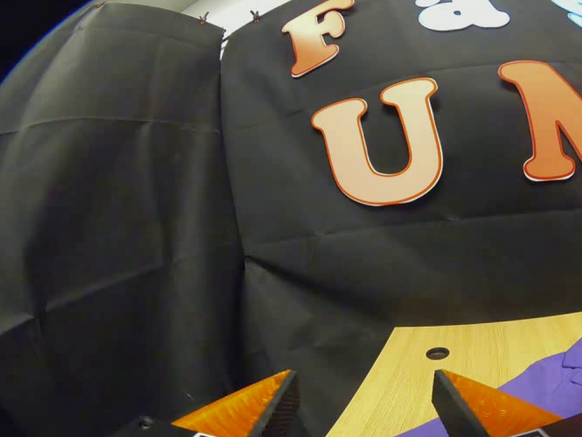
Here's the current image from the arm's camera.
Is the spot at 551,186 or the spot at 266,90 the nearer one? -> I'd say the spot at 551,186.
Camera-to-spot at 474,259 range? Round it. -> 57cm or so.
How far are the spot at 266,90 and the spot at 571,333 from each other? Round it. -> That's roughly 116cm.
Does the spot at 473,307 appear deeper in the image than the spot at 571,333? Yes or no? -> Yes.
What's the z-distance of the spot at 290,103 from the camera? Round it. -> Around 78cm.
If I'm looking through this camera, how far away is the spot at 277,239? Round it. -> Somewhere near 87cm.
